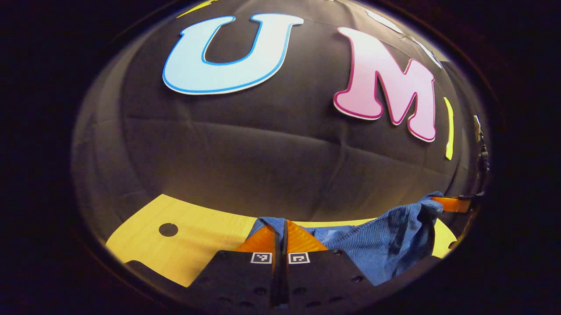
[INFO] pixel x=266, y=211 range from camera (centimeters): 32.2
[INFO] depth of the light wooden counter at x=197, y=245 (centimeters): 21.1
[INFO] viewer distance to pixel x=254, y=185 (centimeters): 28.7
